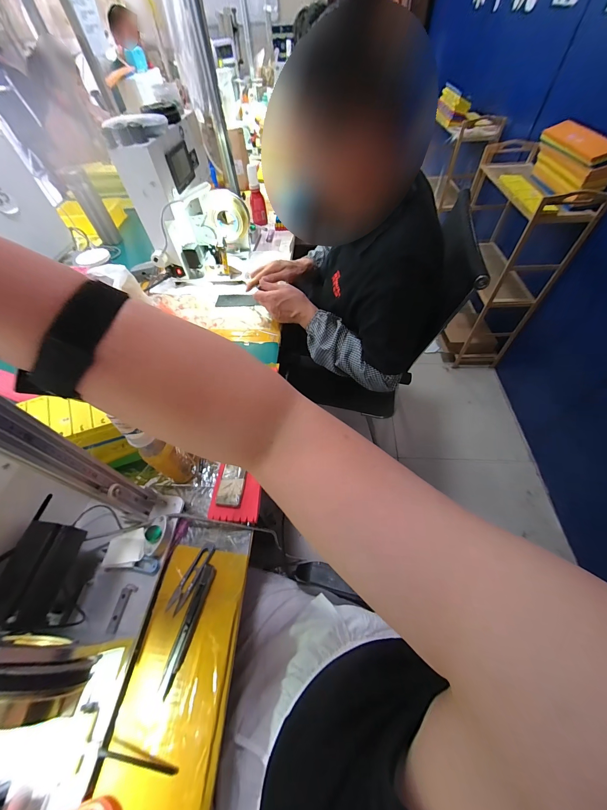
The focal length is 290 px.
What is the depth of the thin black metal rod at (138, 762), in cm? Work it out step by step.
Edges: (98, 751), (178, 770)
Physical size ≈ 9.6 cm
Size in the image = √((178 - 98)² + (770 - 751)²) = 82 px
Distance = focal length × physical size / size in the image = 290 × 9.6 / 82 = 34.0 cm
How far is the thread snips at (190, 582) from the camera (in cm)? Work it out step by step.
Edges: (214, 547), (172, 615)
Physical size ≈ 12.2 cm
Size in the image = √((214 - 172)² + (615 - 547)²) = 80 px
Distance = focal length × physical size / size in the image = 290 × 12.2 / 80 = 44.2 cm
